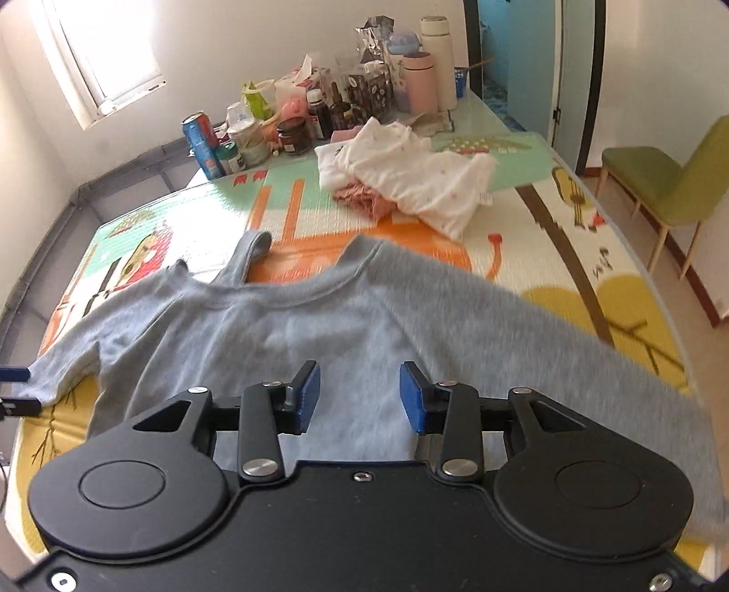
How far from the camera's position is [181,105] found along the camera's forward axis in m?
1.142

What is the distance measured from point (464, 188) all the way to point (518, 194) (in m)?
0.132

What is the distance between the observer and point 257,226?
0.575 metres

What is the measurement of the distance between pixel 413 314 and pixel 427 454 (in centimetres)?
15.0

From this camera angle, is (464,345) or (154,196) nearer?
(464,345)

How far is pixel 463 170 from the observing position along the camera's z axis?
46.1 centimetres

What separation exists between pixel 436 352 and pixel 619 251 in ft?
1.048

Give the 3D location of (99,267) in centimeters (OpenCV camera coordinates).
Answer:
(-65.5, -6.7, 65.3)

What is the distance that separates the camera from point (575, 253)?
0.406 meters

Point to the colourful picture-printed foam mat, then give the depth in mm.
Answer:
(538, 236), 439 mm

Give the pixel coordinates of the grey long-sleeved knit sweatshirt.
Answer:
(291, 328)

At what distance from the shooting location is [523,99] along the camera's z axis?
6.617 ft

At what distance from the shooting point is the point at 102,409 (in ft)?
1.087

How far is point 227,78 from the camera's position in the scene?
43.02 inches

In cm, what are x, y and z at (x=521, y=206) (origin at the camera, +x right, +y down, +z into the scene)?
(24.5, -13.9, 48.6)

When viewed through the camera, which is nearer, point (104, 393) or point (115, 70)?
point (104, 393)

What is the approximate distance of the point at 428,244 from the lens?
467 millimetres

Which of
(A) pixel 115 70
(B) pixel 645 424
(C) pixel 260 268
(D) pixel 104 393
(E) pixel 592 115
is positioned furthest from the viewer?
(E) pixel 592 115

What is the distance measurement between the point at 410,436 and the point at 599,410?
0.190 meters
